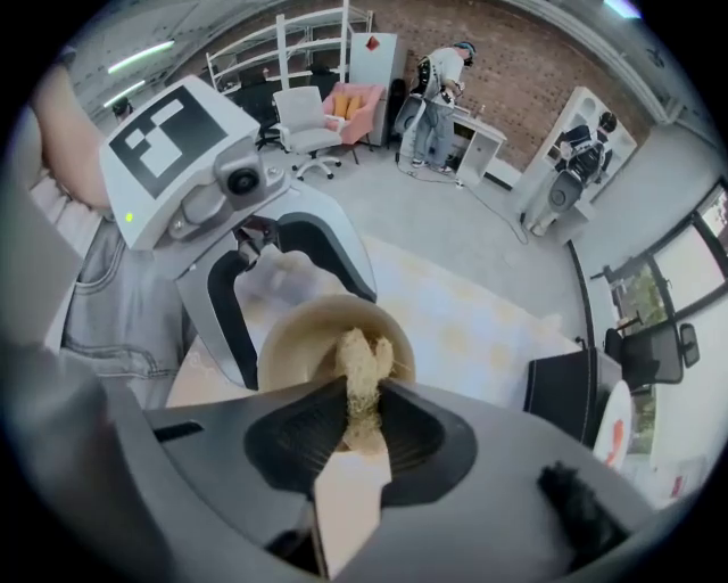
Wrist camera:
1. I'd like the distance from the camera to the spot at x=395, y=165. I need it in m.
Roughly 2.0 meters.
2. depth from camera for the spot at x=430, y=197
I need it in m.
The camera is 1.8 meters from the spot at x=430, y=197.
3. Please report the distance between the lens and the spot at x=273, y=152. I need it in m.
Somewhere near 2.1 meters.
4. What is the direct line distance between the spot at x=315, y=215 and the spot at x=273, y=152? I need it in m.
Around 3.3 meters, point to point.
